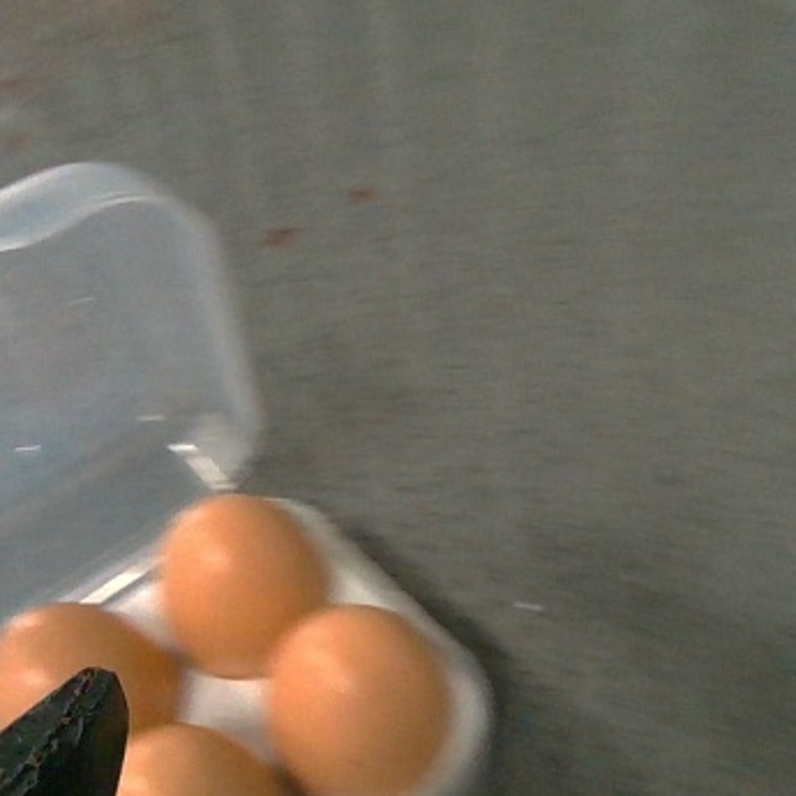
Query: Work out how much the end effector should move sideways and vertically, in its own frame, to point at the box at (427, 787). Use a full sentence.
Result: The sideways and vertical offset from the gripper's axis to the box at (427, 787) is 0.3cm left and 8.3cm down.
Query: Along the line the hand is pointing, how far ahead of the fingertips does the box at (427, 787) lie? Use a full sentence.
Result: The forward distance from the fingertips along the approach axis to the box at (427, 787) is 6.1cm.
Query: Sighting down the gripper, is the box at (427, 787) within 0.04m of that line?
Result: no
